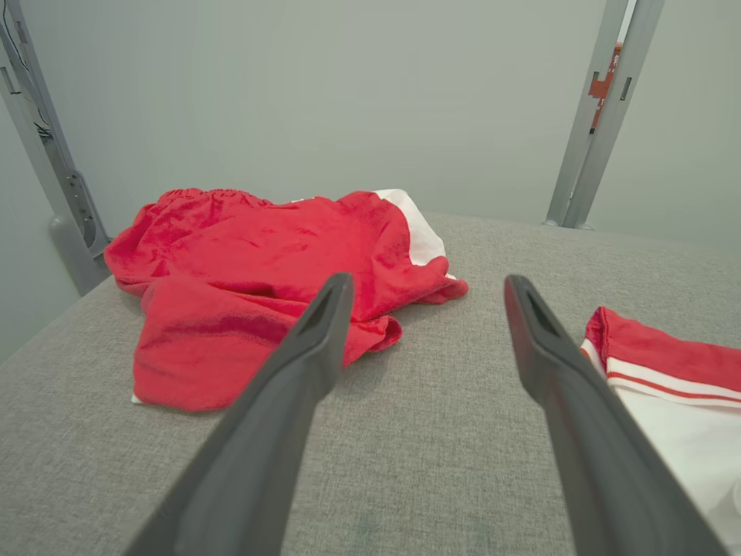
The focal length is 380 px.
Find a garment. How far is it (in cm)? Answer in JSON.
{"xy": [226, 257], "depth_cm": 27.1}
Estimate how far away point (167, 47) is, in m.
0.614
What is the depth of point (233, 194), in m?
0.329
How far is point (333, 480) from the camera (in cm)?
17.0
